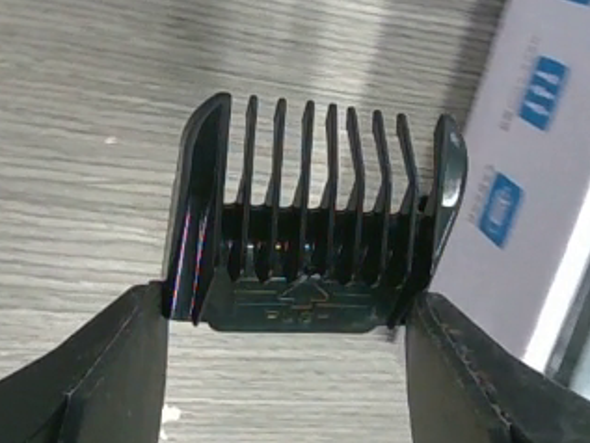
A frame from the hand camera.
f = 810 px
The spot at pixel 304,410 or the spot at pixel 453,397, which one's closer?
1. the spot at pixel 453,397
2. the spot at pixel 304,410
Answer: 1. the spot at pixel 453,397
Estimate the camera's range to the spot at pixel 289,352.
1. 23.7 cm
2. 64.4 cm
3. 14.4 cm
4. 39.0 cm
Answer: 1. 23.7 cm
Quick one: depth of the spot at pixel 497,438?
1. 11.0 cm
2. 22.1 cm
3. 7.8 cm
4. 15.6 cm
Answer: 3. 7.8 cm
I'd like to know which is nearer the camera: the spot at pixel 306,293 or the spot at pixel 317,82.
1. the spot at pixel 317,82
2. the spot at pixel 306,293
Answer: 2. the spot at pixel 306,293
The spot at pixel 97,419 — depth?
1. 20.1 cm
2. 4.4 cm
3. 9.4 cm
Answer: 3. 9.4 cm
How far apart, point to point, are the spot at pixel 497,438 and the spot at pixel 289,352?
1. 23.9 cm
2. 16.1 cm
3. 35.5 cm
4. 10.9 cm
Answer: 2. 16.1 cm
